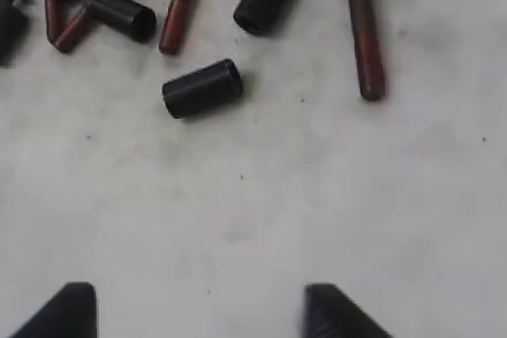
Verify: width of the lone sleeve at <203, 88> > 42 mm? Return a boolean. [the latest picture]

false

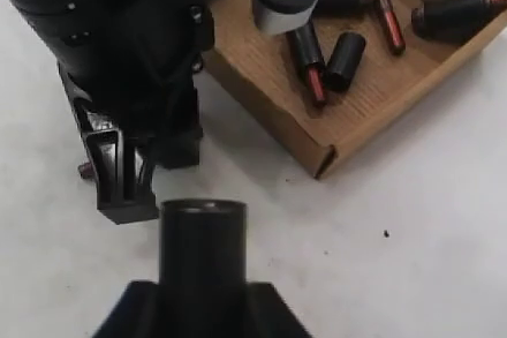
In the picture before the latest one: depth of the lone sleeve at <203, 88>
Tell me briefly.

250 mm or so.

